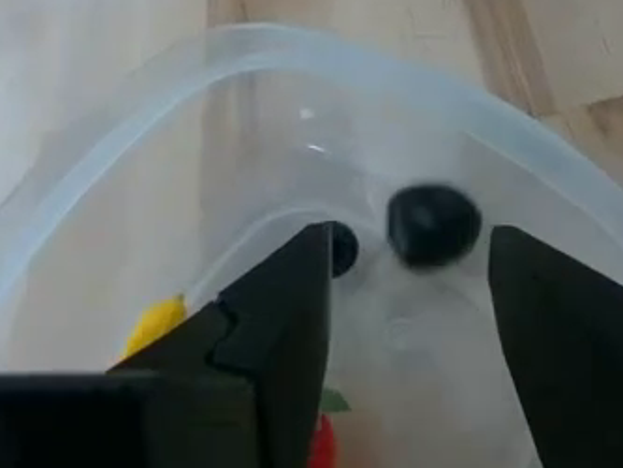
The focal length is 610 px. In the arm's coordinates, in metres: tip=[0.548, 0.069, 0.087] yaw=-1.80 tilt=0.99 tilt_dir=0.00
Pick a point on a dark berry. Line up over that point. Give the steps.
Dark berry: at (434, 223)
Spot straight below the gripper: (472, 344)
Offset right in the picture ≈ -0.004 m
Offset up in the picture ≈ 0.028 m
Picture right, in the arm's axes = (cos(yaw), sin(yaw)) = (cos(-1.80), sin(-1.80)) = (-0.227, -0.974)
Picture up, in the arm's axes = (-sin(yaw), cos(yaw)) = (0.974, -0.227)
Move = offset right × picture right + offset up × picture up = -0.004 × (-0.227, -0.974) + 0.028 × (0.974, -0.227) = (0.028, -0.002) m
New position = tip + move = (0.548, 0.069) + (0.028, -0.002) = (0.576, 0.067) m
Distance to move = √(0.028² + (-0.002)²) = 0.028 m
Lined up already (within 0.02 m)? 0.028 ≥ 0.02, so no
